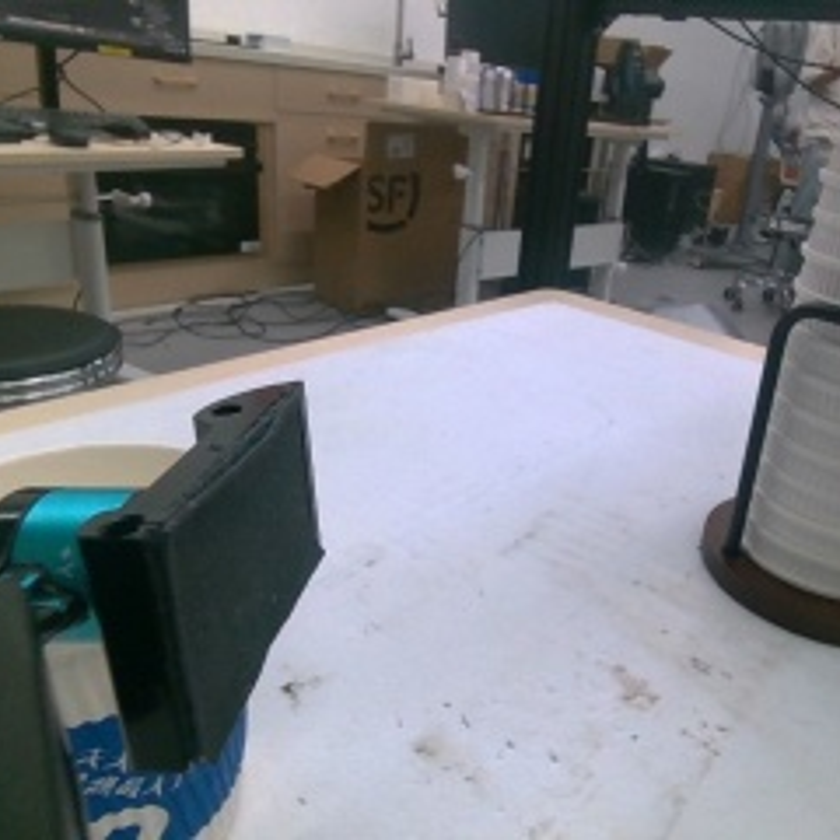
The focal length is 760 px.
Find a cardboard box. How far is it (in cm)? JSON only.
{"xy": [386, 201], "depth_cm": 257.5}
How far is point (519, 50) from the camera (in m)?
2.63
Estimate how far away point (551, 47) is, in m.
1.39
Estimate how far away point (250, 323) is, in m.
2.44
